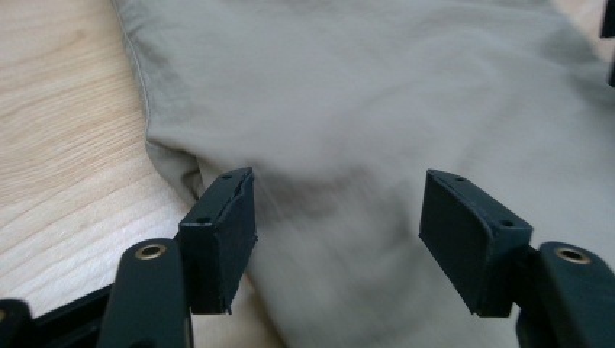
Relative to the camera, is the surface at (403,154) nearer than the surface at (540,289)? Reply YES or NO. NO
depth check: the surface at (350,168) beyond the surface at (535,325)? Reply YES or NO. YES
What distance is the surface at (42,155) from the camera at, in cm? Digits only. 13.4
